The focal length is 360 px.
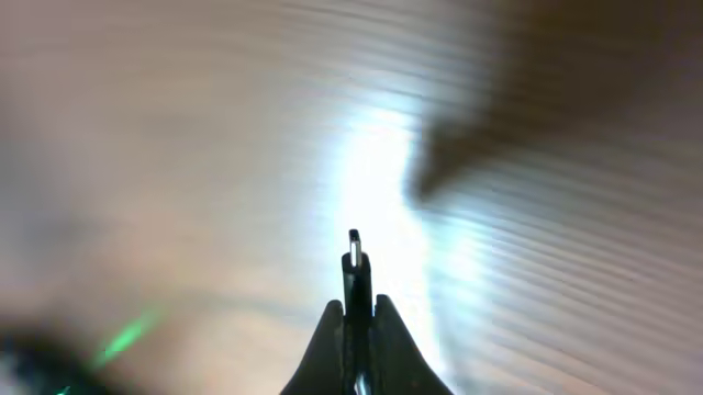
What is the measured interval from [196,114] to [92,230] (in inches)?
4.24

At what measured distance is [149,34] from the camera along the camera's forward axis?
0.358ft

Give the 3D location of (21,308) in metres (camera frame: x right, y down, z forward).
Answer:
(-0.250, 0.087, 0.271)

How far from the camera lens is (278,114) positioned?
0.108 m

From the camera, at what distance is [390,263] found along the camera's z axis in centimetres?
12.3

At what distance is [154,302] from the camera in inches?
7.60

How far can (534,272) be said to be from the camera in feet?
0.347

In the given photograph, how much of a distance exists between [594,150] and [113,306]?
0.251 metres

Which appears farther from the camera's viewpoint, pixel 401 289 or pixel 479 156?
pixel 401 289

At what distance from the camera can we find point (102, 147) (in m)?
0.143

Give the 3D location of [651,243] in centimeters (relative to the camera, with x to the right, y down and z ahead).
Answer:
(7.8, 1.2, 9.0)

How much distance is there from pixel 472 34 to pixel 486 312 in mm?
87

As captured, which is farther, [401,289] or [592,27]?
[401,289]

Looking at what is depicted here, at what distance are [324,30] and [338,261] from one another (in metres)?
0.077

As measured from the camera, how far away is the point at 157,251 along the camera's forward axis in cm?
16.7

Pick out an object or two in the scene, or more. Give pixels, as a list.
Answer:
- charger [354,251]

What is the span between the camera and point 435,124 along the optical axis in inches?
3.69

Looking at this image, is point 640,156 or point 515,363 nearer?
point 640,156
